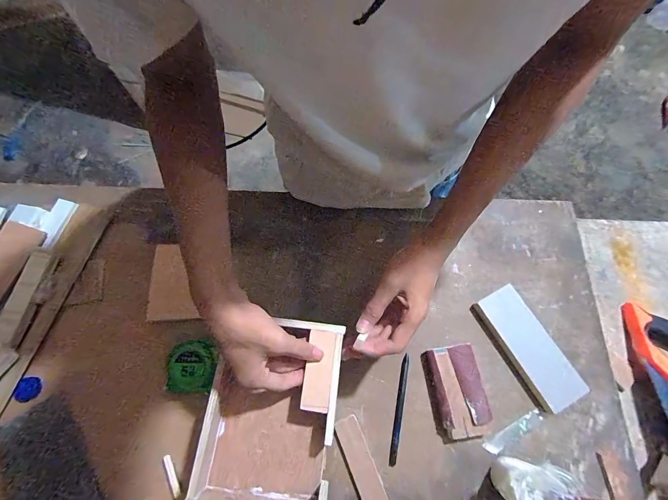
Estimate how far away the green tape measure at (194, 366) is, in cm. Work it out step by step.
Edges: (192, 339), (192, 393)
Physical size across the line of sight: about 7.4 cm
Size in the image = 393 - 339 = 54 px
Focal length: about 310 px
Distance = focal length * physical size / size in the image = 310 * 7.4 / 54 = 42.5 cm
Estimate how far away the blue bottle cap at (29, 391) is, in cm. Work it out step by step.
Edges: (14, 389), (42, 389)
Physical size across the line of sight: about 3.9 cm
Size in the image = 42 - 14 = 28 px
Distance = focal length * physical size / size in the image = 310 * 3.9 / 28 = 43.2 cm
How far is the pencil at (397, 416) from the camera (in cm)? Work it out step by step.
Edges: (406, 353), (392, 467)
Physical size across the line of sight: about 15.7 cm
Size in the image = sqrt((406 - 392)^2 + (467 - 353)^2) = 115 px
Distance = focal length * physical size / size in the image = 310 * 15.7 / 115 = 42.3 cm
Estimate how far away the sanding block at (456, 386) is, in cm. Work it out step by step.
Edges: (446, 346), (468, 439)
Physical size across the line of sight: about 13.1 cm
Size in the image = sqrt((468 - 446)^2 + (439 - 346)^2) = 96 px
Distance = focal length * physical size / size in the image = 310 * 13.1 / 96 = 42.3 cm
